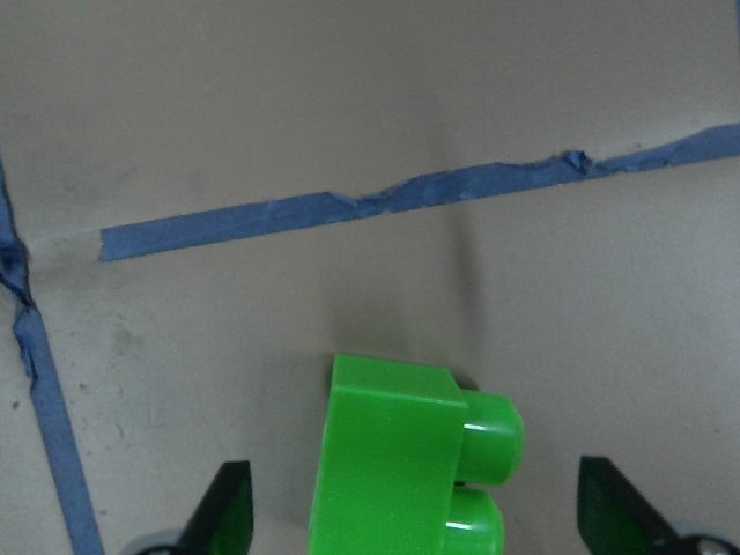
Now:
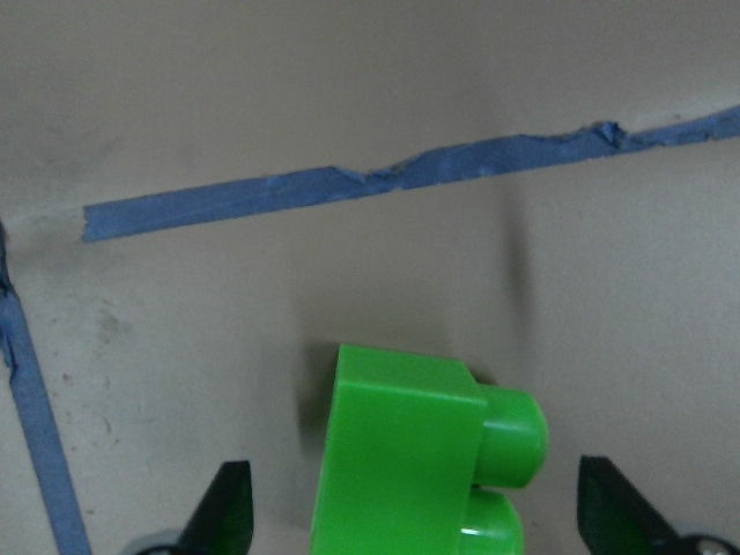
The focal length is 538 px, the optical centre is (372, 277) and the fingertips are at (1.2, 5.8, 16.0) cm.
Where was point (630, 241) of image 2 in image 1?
[598, 258]
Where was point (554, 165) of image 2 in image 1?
[527, 190]
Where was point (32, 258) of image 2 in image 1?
[53, 277]
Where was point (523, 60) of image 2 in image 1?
[498, 97]
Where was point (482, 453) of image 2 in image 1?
[464, 452]
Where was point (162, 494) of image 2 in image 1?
[170, 494]
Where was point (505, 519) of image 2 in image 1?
[487, 514]
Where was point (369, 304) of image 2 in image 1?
[361, 317]
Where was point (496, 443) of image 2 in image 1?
[477, 443]
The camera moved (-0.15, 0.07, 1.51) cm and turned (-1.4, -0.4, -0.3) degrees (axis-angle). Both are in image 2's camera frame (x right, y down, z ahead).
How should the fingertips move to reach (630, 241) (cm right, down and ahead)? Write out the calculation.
Same point in image 1: (598, 258)
Lens distortion: small
With the camera's turn undone = (598, 258) rotated by (1.4, 0.4, 0.3) degrees = (603, 246)
Shift in x = 603 - 630 = -27 px
Pixels from centre = 603 - 372 = 231 px
Depth = (focal length * move right - pixels from centre * move ahead) / shift = (538 * (-0.15) - 231 * 1.51) / (-27) = (-80.7 - 348.81) / (-27) = -429.51 / (-27) = 15.9 cm
Right of the camera = (x - centre x) * depth / focal length = (630 - 372) * 15.9 / 538 = 7.6 cm
Down from the camera = (y - centre y) * depth / focal length = (241 - 277) * 15.9 / 538 = -1.1 cm
From the fingertips = (right, down, depth) - fingertips = (7.6, -1.1, 15.9) - (1.2, 5.8, 16.0) = (6.4, -6.9, -0.1) cm
Between the fingers? no
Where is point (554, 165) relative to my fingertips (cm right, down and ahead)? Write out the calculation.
Same point in image 1: (527, 190)
Lens distortion: small
With the camera's turn undone = (527, 190) rotated by (1.4, 0.4, 0.3) degrees = (532, 177)
Shift in x = 532 - 554 = -22 px
Pixels from centre = 532 - 372 = 160 px
Depth = (focal length * move right - pixels from centre * move ahead) / shift = (538 * (-0.15) - 160 * 1.51) / (-22) = (-80.7 - 241.6) / (-22) = -322.3 / (-22) = 14.7 cm
Right of the camera = (x - centre x) * depth / focal length = (554 - 372) * 14.7 / 538 = 5.0 cm
Down from the camera = (y - centre y) * depth / focal length = (165 - 277) * 14.7 / 538 = -3.1 cm
From the fingertips = (right, down, depth) - fingertips = (5.0, -3.1, 14.7) - (1.2, 5.8, 16.0) = (3.8, -8.9, -1.3) cm
Between the fingers? no
